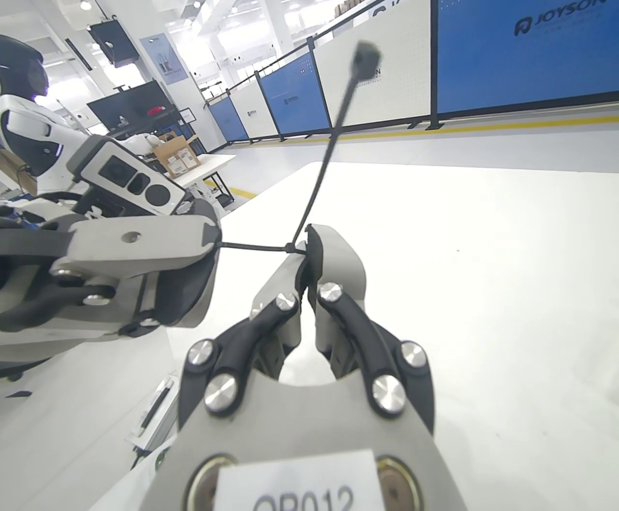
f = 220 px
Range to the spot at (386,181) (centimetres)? approx. 48.6 centimetres
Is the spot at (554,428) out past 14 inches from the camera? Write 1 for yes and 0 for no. 0
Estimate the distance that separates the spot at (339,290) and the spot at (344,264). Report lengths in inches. approx. 0.6 inches
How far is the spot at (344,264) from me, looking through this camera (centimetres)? approx. 9.8 centimetres
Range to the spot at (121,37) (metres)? approx. 3.155 metres
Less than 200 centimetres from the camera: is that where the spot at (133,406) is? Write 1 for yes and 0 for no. 1
